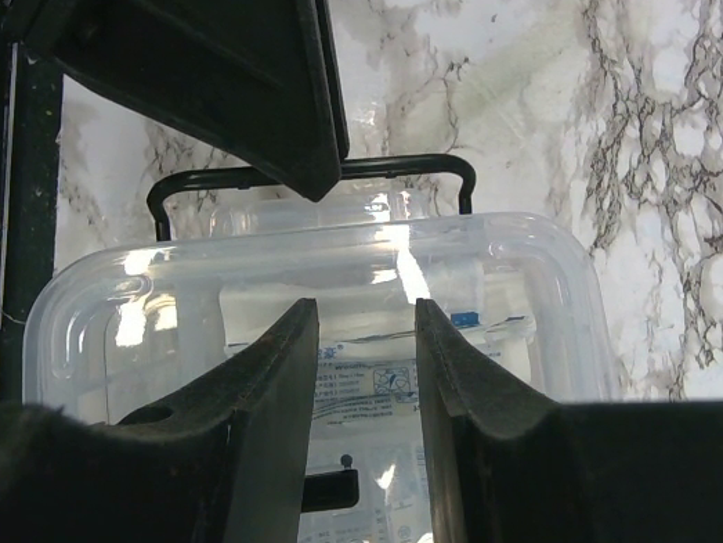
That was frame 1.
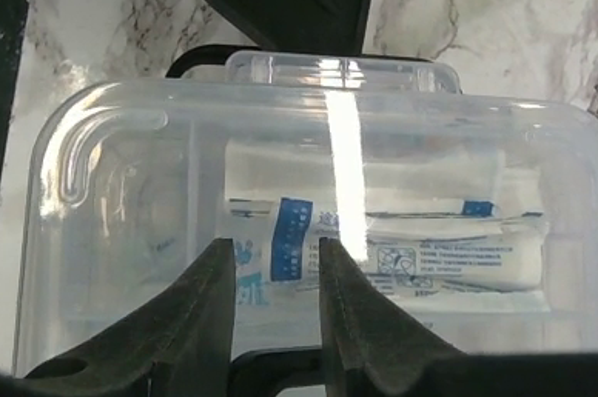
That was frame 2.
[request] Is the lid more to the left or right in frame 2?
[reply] right
